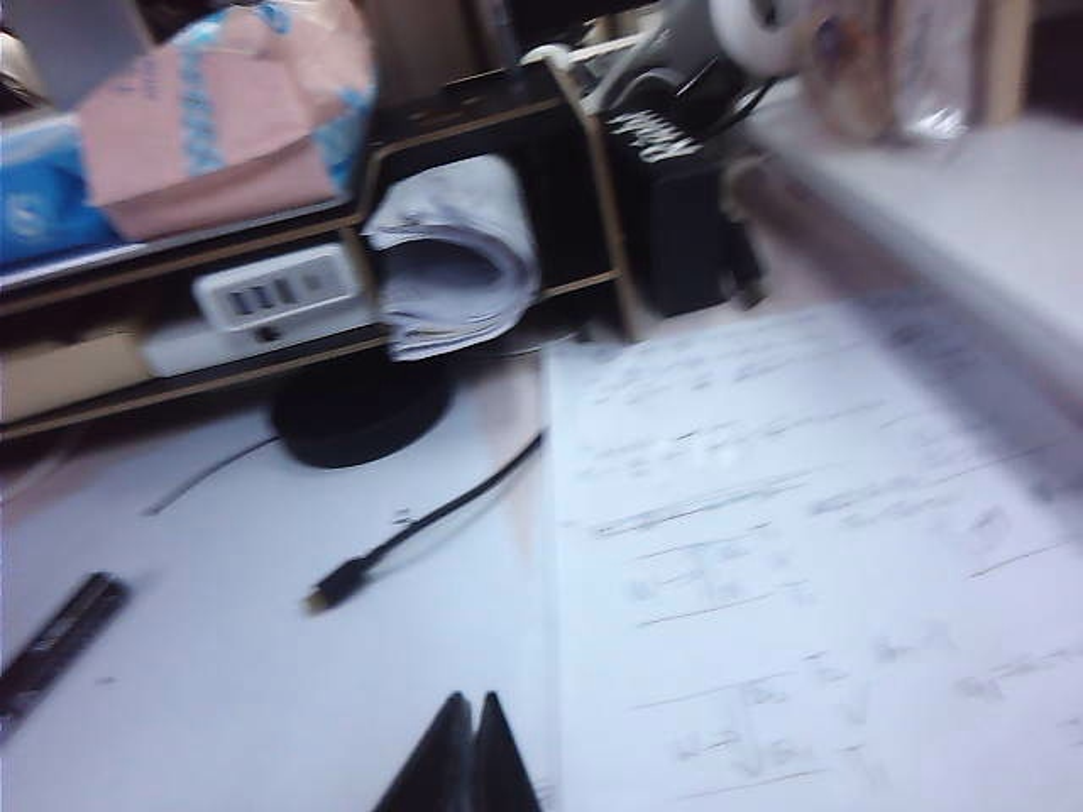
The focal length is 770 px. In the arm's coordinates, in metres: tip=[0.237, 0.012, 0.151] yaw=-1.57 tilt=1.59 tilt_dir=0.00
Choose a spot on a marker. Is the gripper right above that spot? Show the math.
Marker: pixel (51, 650)
Going straight down, the gripper lands: below the image
Error right in the image ≈ -0.228 m
Error up in the image ≈ 0.147 m
Image right, in the arm's axes = (cos(yaw), sin(yaw)) = (cos(-1.57), sin(-1.57)) = (0.001, -1.000)
Image up, in the arm's axes = (-sin(yaw), cos(yaw)) = (1.000, 0.001)
Move = error right × image right + error up × image up = -0.228 × (0.001, -1.000) + 0.147 × (1.000, 0.001) = (0.147, 0.228) m
Goal = tip + move = (0.237, 0.012) + (0.147, 0.228) = (0.384, 0.240) m
Distance to move = √(0.147² + 0.228²) = 0.271 m
Lined up (within 0.02 m)? 0.271 ≥ 0.02, so no
